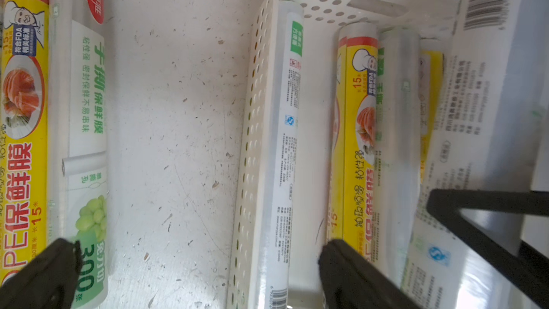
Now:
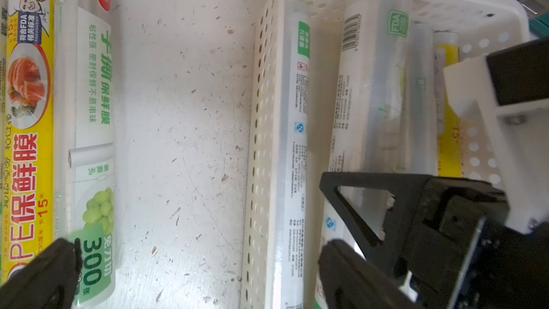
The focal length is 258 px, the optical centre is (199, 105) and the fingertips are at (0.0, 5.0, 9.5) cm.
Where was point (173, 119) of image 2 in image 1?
[165, 127]
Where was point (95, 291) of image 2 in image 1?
[87, 297]
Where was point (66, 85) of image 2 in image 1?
[60, 95]
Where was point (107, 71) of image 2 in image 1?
[100, 82]
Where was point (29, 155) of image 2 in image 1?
[23, 164]
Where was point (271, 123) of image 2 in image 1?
[262, 115]
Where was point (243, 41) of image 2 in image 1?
[233, 51]
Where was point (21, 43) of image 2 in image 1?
[16, 55]
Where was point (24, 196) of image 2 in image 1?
[18, 204]
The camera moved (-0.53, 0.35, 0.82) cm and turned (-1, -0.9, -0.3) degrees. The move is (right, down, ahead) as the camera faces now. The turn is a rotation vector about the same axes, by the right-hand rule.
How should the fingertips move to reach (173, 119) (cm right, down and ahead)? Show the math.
Match in image 1: (165, 127)
Lens distortion: small
Corrected for the turn = (165, 127) rotated by (1, 0.9, 0.3) degrees = (169, 122)
Disparity in x = 169 - 173 = -4 px, too small to triangulate
Depth ≈ 26.7 cm
Right of the camera = (x - centre x) · depth / focal length = (173 - 199) · 26.7 / 258 = -2.7 cm
Down from the camera = (y - centre y) · depth / focal length = (119 - 105) · 26.7 / 258 = 1.4 cm
From the fingertips = (right, down, depth) - fingertips = (-2.7, 1.4, 26.7) - (0.0, 5.0, 9.5) = (-2.7, -3.6, 17.2) cm
Would the fingertips close on that exact spot? no
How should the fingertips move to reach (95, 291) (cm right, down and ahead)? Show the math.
Match in image 1: (87, 297)
Lens distortion: small
Corrected for the turn = (87, 297) rotated by (1, 0.9, 0.3) degrees = (92, 288)
Disparity in x = 92 - 95 = -3 px, too small to triangulate
Depth ≈ 19.5 cm
Right of the camera ≈ -7.9 cm
Down from the camera ≈ 13.2 cm
From the fingertips = (right, down, depth) - fingertips = (-7.9, 13.2, 19.5) - (0.0, 5.0, 9.5) = (-7.9, 8.2, 10.0) cm
Would the fingertips close on that exact spot? no
